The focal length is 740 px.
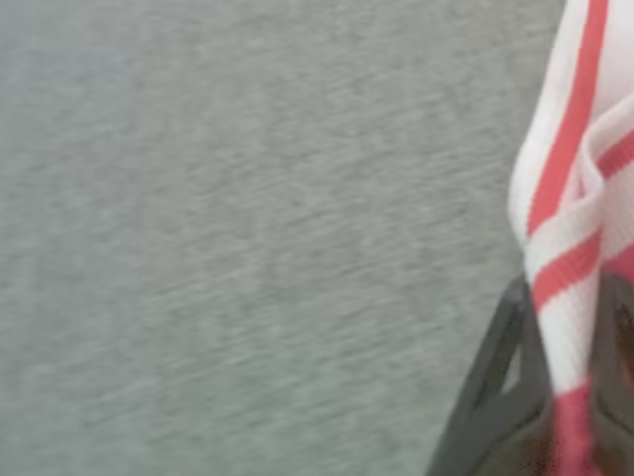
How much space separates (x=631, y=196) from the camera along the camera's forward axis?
0.319ft

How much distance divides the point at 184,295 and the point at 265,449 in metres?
0.031

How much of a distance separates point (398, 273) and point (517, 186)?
0.022m

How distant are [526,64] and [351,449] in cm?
7.3

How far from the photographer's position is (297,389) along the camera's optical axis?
0.360 feet

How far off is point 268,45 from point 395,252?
0.206 feet

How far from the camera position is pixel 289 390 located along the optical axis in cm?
11.0

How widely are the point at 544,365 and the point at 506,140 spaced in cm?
4.9

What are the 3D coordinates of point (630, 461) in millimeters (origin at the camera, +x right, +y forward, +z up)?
(30, 68, -23)

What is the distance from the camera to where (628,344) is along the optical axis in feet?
0.274

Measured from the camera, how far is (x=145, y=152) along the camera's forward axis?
0.152 m

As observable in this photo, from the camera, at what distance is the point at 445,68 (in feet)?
0.444

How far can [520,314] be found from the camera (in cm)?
9.1

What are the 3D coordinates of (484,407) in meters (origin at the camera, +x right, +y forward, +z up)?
(0.018, 0.079, -0.019)

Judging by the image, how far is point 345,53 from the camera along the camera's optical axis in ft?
0.486

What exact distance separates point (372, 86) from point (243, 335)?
0.052 meters

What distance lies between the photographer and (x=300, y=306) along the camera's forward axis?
0.117 m

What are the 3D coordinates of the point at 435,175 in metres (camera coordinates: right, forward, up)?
(0.019, 0.121, 0.010)
